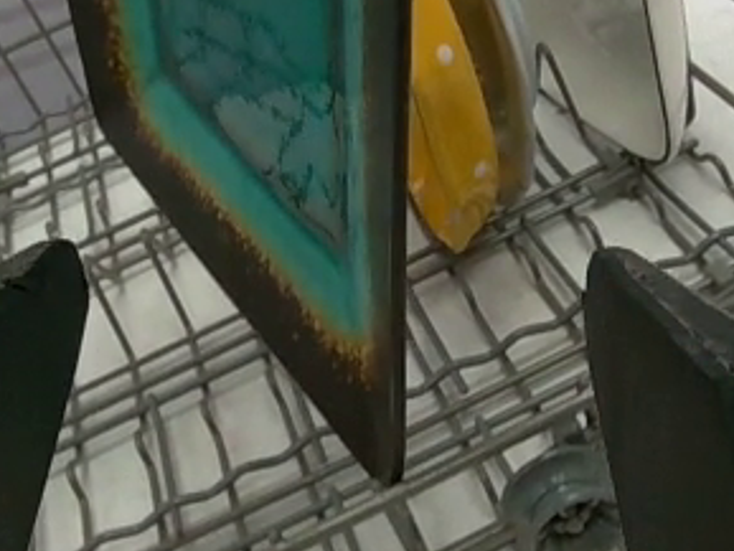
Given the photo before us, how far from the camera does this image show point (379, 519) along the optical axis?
360 mm

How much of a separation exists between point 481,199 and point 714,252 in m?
0.10

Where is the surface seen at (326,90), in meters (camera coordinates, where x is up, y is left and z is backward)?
(0.042, 0.009, -0.224)

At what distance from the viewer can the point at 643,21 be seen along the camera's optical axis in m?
0.36

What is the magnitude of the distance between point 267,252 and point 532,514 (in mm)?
104

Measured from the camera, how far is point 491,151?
0.36m

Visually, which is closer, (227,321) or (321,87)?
(321,87)

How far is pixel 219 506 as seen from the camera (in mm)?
387

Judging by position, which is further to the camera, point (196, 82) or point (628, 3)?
point (628, 3)

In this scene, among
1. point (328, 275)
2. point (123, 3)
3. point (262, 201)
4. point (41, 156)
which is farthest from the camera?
point (41, 156)

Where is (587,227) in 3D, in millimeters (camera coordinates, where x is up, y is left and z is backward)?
(21, -92, -416)

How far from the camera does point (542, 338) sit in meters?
0.39

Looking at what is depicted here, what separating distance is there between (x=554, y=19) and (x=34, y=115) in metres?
0.35

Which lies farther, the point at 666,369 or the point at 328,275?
the point at 328,275

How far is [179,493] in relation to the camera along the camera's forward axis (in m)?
0.40

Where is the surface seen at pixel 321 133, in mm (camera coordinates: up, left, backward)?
(34, 11, -237)

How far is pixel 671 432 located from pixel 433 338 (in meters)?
0.30

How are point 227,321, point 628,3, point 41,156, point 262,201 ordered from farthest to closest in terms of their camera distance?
1. point 41,156
2. point 227,321
3. point 628,3
4. point 262,201

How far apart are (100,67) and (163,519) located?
0.17m

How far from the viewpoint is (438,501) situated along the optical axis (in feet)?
1.17

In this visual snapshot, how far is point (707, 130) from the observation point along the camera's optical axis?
1.453ft

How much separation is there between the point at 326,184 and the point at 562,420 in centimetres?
8.5

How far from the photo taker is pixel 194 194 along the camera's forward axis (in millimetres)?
331
